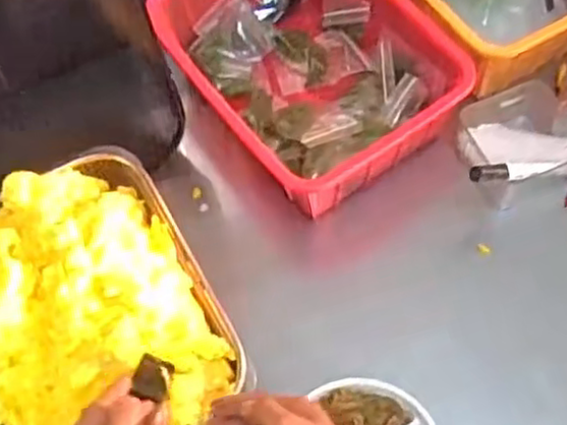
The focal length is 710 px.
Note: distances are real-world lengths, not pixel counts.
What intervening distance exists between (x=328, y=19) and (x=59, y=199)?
364mm

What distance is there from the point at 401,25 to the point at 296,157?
0.180 metres

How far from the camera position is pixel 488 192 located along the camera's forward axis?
2.500 ft

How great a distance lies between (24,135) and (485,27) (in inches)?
20.78

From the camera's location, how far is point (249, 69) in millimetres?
812

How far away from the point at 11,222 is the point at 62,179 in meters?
0.060

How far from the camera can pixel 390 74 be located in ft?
2.515

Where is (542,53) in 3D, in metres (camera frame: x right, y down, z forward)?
(0.277, -0.170, 0.750)

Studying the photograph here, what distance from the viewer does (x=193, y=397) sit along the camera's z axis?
1.899 feet

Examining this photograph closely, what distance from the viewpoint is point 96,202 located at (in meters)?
0.673

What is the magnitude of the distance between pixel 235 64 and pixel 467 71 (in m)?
0.268

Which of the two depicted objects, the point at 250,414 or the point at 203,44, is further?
the point at 203,44

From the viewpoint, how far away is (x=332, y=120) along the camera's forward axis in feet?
2.490

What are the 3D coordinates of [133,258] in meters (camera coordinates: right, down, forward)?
(-0.130, 0.041, 0.630)

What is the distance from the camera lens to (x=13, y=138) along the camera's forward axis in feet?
2.714

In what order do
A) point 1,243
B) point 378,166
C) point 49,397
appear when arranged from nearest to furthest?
point 49,397 < point 1,243 < point 378,166

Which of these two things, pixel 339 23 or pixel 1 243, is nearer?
pixel 1 243

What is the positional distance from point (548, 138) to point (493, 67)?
0.094 meters

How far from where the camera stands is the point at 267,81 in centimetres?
81.3

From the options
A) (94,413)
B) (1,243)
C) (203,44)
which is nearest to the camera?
(94,413)

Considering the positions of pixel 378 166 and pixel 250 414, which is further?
pixel 378 166

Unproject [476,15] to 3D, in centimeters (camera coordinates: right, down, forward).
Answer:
(21.1, -21.4, 76.9)

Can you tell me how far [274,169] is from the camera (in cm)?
67.4
